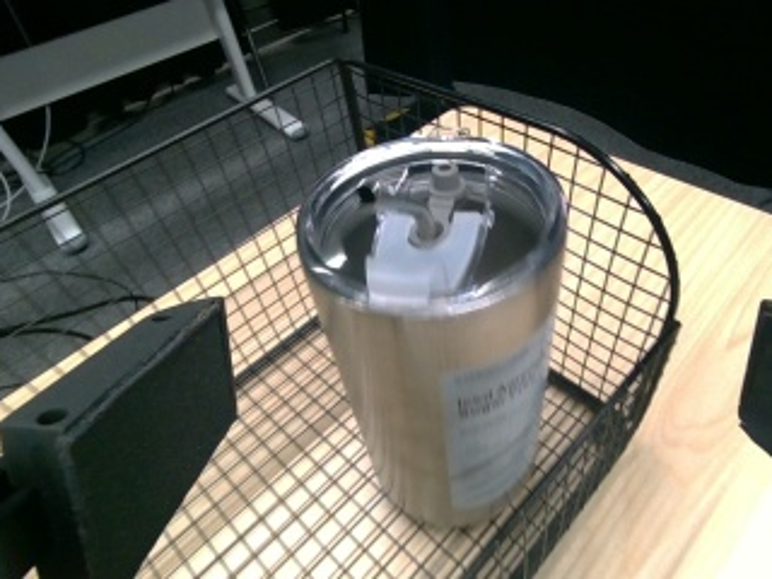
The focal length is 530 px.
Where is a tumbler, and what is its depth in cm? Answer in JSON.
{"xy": [440, 336], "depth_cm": 14.9}
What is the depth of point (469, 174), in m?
0.187
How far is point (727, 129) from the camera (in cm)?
104.7
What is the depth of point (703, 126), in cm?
107.7
